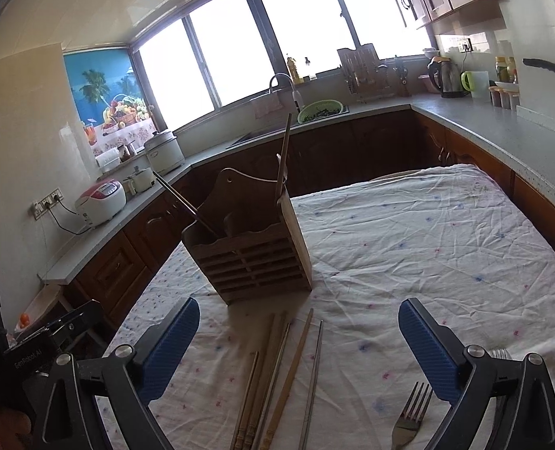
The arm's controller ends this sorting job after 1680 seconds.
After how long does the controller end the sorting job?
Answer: The controller ends the job after 1680 seconds.
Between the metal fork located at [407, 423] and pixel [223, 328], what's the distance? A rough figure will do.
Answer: A string stretched from the metal fork located at [407, 423] to pixel [223, 328] would measure 269 mm.
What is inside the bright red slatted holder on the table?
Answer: The holder is brown, with sticks inside.
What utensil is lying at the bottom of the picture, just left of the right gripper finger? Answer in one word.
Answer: Fork
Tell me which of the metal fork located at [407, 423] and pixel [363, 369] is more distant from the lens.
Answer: Of the metal fork located at [407, 423] and pixel [363, 369], the more distant from the viewpoint is pixel [363, 369].
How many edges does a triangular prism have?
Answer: Nine edges
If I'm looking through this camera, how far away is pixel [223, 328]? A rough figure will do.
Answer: Seen from the camera, pixel [223, 328] lies at a depth of 332 mm.
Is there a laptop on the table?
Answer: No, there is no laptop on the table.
